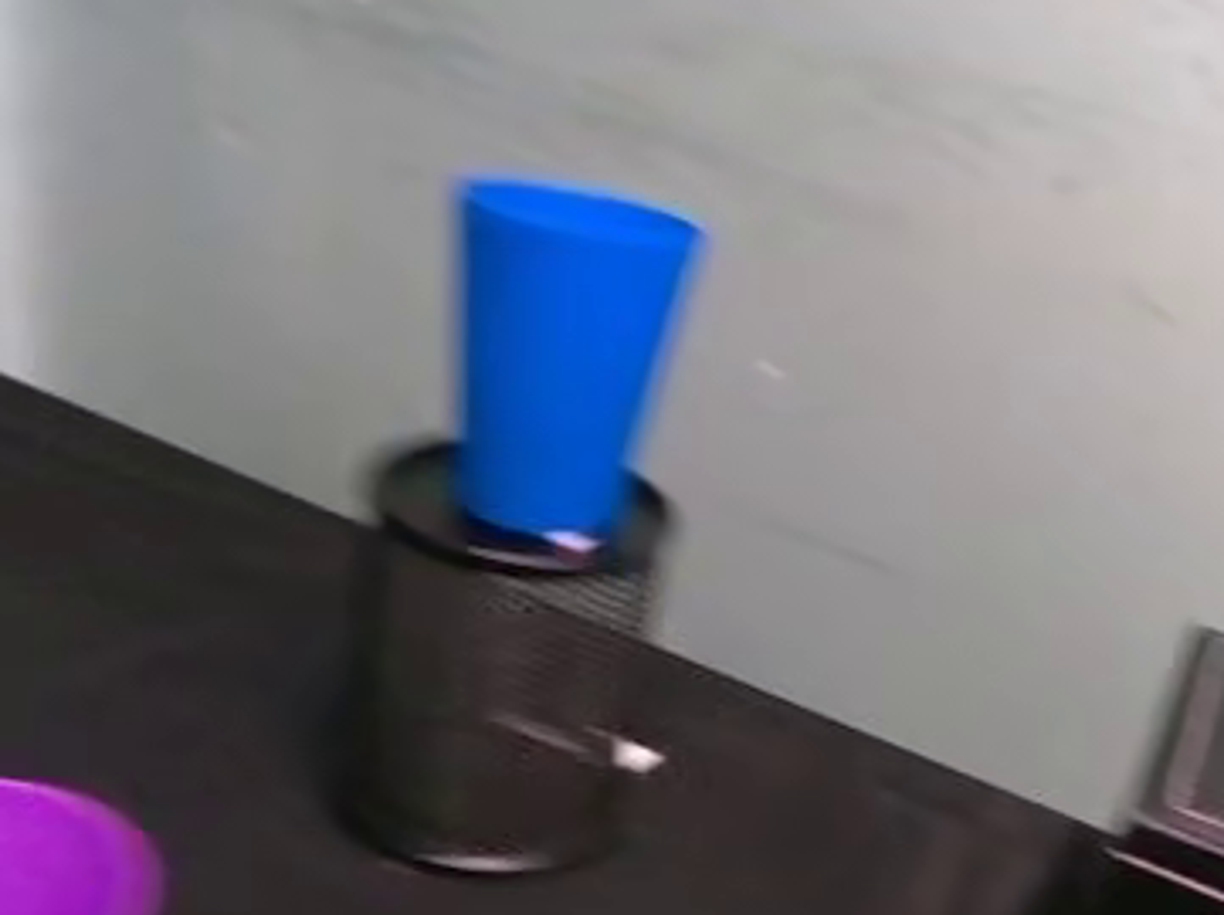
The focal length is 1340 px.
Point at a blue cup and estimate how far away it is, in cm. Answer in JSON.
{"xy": [571, 272], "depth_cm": 31.4}
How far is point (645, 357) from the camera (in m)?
0.33
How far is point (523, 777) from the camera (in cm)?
35.7
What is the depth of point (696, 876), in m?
0.39
